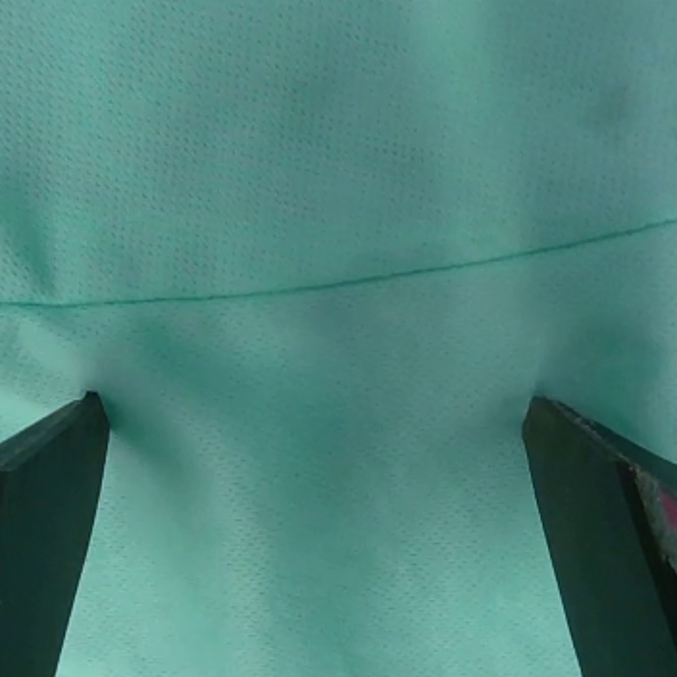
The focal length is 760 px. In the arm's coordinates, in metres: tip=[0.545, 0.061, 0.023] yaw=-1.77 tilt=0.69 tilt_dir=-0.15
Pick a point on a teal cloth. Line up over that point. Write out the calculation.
Teal cloth: at (320, 156)
Spot straight below the gripper: (314, 412)
Error right in the picture ≈ 0.002 m
Error up in the picture ≈ 0.050 m
Picture right, in the arm's axes = (cos(yaw), sin(yaw)) = (cos(-1.77), sin(-1.77)) = (-0.198, -0.980)
Picture up, in the arm's axes = (-sin(yaw), cos(yaw)) = (0.980, -0.198)
Move = error right × picture right + error up × picture up = 0.002 × (-0.198, -0.980) + 0.050 × (0.980, -0.198) = (0.049, -0.012) m
Goal = tip + move = (0.545, 0.061) + (0.049, -0.012) = (0.594, 0.049) m
Length of the move = √(0.049² + (-0.012)²) = 0.050 m
Already lined up (within 0.02 m)? 0.050 ≥ 0.02, so no
